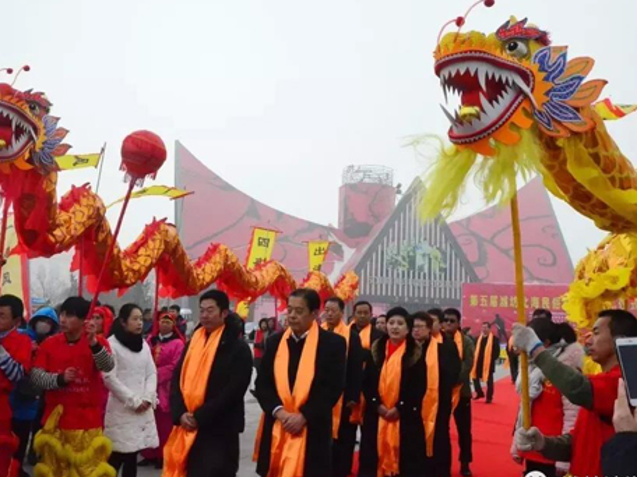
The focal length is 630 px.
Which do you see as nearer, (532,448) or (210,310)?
(532,448)

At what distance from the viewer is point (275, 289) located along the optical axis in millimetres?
10418

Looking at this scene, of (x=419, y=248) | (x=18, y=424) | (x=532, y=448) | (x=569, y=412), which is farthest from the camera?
(x=419, y=248)

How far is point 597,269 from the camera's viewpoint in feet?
15.9

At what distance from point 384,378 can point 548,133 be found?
5.94 ft

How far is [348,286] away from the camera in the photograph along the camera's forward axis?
1293cm

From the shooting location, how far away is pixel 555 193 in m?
3.25

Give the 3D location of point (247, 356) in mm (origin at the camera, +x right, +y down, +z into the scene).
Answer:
(-341, 570, 3040)

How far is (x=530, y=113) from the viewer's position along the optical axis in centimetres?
271

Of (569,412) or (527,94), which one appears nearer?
(527,94)

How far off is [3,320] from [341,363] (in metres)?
1.67

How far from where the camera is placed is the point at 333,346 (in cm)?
300

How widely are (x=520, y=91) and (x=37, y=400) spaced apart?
10.9 ft

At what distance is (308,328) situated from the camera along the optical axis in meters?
3.08

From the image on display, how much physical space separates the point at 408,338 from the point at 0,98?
105 inches

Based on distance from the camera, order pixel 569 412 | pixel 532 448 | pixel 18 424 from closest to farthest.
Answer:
pixel 532 448
pixel 569 412
pixel 18 424

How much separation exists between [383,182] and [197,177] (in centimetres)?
1162

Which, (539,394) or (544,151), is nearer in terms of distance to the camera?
(544,151)

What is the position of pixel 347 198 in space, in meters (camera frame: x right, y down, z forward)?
(1.59, -2.22, 35.45)

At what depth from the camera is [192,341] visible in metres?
3.14

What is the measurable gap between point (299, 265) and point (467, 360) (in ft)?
81.6

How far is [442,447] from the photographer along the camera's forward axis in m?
4.51

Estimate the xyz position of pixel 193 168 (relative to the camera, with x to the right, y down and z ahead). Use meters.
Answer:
(-5.75, -3.24, 28.98)
